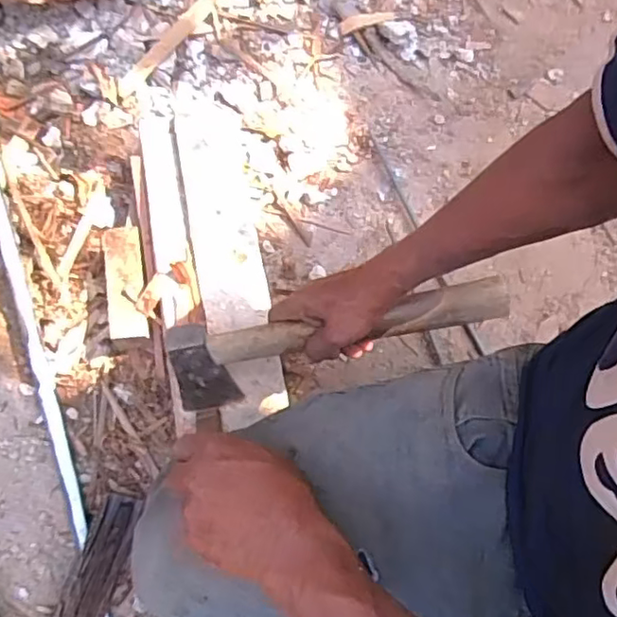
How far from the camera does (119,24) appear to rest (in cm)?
84.9

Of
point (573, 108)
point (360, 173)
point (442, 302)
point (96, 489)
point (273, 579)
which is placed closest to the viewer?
point (273, 579)

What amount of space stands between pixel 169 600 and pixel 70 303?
1.249 feet

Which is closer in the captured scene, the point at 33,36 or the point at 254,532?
the point at 254,532

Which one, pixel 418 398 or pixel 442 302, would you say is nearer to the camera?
pixel 418 398

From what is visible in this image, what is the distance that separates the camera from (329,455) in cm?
45.7

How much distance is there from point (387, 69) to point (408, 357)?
425 millimetres

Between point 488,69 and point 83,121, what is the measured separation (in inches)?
22.87

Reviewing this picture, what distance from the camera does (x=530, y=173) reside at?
0.443m

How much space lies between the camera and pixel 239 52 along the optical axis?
0.856 metres

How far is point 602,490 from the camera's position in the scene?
11.64 inches

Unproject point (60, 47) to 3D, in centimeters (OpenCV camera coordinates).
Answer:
(-33.8, -35.5, 82.7)

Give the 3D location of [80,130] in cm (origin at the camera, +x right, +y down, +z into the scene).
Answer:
(-30.3, -23.7, 81.0)

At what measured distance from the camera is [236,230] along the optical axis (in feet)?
2.335

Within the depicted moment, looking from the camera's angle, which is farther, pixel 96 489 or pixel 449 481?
pixel 96 489

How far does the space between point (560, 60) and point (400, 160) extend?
301mm

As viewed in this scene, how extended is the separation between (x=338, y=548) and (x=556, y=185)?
290 millimetres

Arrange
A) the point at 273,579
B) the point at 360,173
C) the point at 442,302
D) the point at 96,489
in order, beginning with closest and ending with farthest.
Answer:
1. the point at 273,579
2. the point at 442,302
3. the point at 96,489
4. the point at 360,173

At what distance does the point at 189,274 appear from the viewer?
2.223ft

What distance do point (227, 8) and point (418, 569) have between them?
2.544 ft

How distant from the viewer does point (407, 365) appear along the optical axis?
757 millimetres

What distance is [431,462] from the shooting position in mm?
436

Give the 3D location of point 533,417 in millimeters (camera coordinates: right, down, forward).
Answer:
(163, 79, 441)
